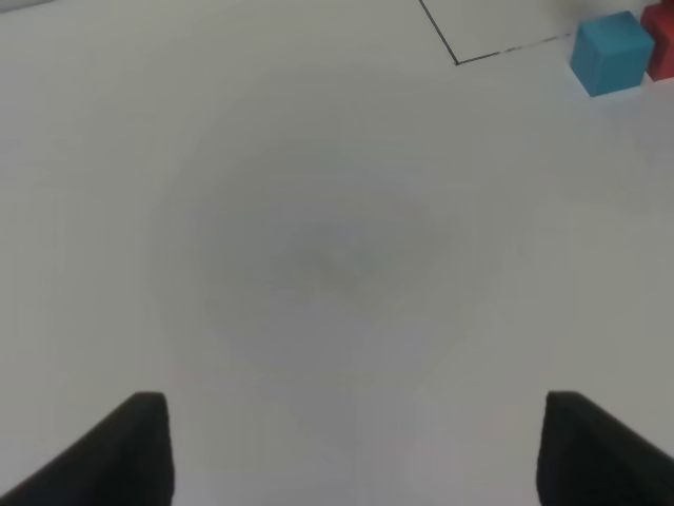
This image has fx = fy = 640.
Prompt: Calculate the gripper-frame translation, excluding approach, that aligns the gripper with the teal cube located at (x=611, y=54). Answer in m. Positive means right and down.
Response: (+0.174, -0.032)

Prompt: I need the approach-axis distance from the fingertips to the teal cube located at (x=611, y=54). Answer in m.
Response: 0.338

